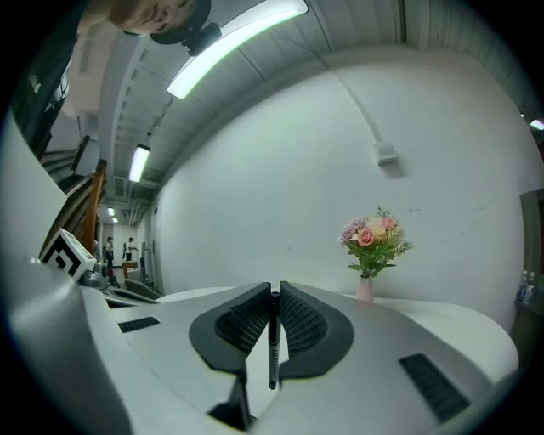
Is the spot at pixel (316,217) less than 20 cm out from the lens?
no

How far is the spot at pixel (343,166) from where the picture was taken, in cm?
55.6

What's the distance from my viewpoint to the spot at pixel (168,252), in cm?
163.3

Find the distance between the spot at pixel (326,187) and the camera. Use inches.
23.4

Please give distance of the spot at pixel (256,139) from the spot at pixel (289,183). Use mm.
496

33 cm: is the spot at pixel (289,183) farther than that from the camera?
yes

